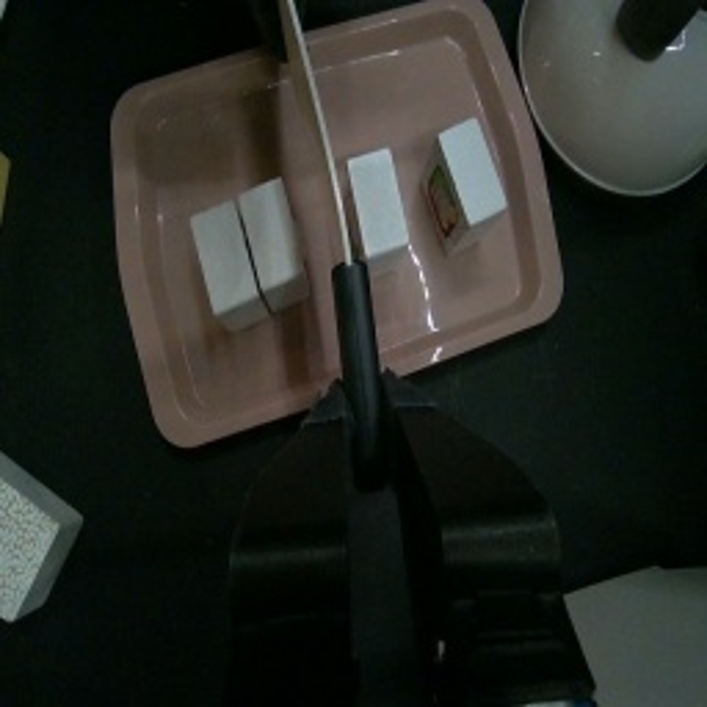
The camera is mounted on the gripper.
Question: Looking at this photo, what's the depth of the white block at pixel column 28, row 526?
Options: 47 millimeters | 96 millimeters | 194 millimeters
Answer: 194 millimeters

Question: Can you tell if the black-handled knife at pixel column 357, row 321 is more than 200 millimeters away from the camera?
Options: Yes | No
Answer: No

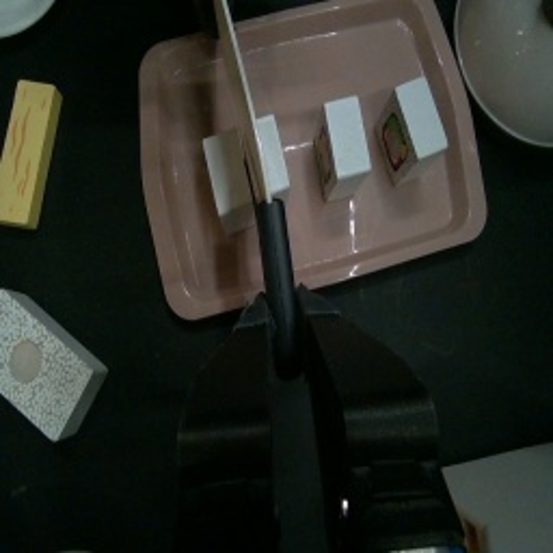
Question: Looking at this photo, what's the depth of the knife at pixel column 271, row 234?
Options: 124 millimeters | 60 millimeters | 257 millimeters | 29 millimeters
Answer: 124 millimeters

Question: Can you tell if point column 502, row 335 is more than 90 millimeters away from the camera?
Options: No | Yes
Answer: Yes

